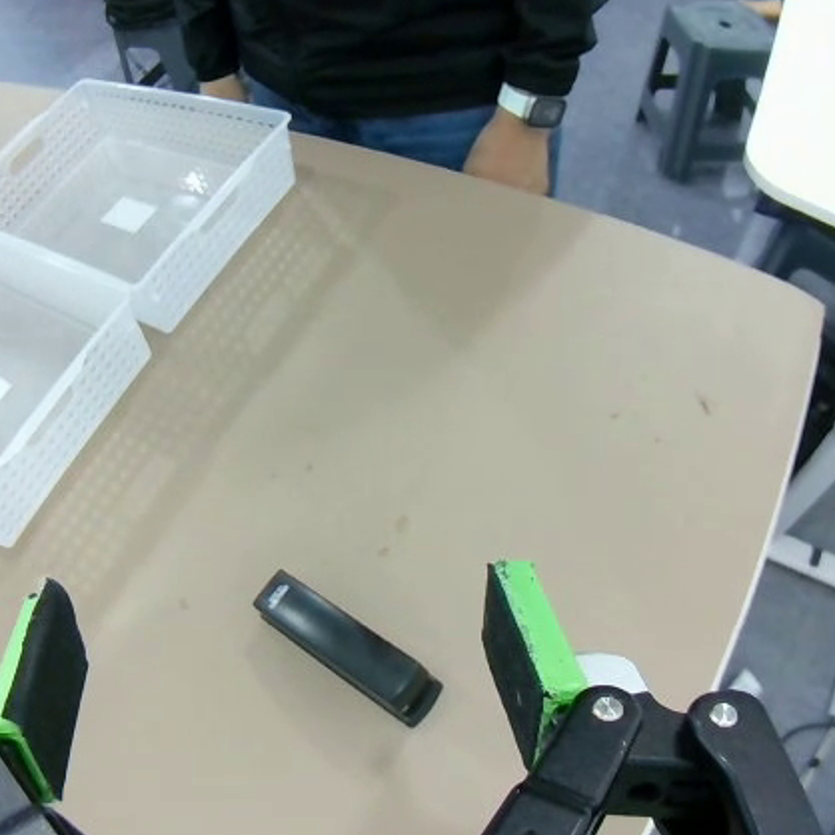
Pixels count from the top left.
### How long is the stapler at (342, 646) in reality (mm)? Just the number.
119

### Planning a pinch grasp: is the stapler at (342, 646) narrower than the 15 mm finger gap?
No.

